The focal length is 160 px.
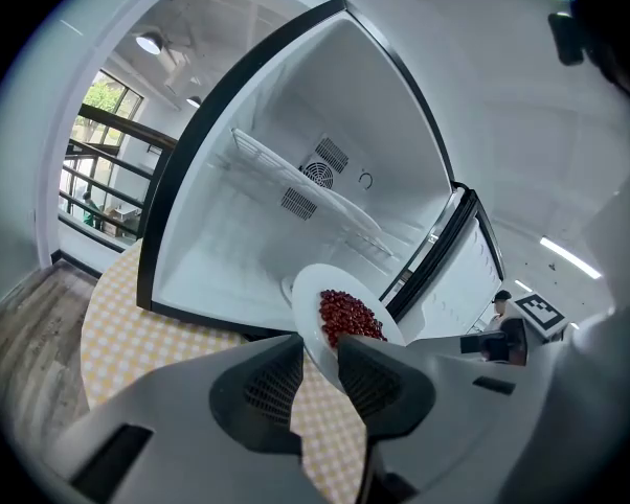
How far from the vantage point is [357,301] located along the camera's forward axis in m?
0.155

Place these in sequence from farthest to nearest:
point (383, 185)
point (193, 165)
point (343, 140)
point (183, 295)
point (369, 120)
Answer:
point (383, 185)
point (343, 140)
point (369, 120)
point (183, 295)
point (193, 165)

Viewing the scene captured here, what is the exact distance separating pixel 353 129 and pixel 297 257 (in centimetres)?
34.9

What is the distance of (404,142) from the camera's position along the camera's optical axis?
0.793 ft

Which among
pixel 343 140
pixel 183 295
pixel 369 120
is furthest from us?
pixel 343 140

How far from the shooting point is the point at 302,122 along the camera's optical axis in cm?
28.9

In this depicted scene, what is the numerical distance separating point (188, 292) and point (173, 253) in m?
0.063

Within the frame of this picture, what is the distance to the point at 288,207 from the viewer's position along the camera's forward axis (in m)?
0.372

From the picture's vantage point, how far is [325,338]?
4.63 inches

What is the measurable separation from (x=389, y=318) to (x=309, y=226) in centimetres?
30.9

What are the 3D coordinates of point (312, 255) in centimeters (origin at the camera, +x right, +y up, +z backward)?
(-0.8, -1.1, -46.1)

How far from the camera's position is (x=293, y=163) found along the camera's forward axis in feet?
1.062

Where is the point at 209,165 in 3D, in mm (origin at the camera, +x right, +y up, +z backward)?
(-106, 87, -132)

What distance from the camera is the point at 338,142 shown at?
33.7 centimetres

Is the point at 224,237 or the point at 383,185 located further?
the point at 383,185

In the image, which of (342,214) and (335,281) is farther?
(342,214)

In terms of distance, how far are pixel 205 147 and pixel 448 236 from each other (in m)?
0.398

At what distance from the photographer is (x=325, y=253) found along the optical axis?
1.565 ft

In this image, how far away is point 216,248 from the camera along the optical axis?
1.012 ft

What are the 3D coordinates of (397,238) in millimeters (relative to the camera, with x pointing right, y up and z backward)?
(188, 31, -337)

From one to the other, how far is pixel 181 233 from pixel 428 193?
0.460 metres

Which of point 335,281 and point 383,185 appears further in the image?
point 383,185

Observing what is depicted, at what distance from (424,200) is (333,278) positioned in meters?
0.317
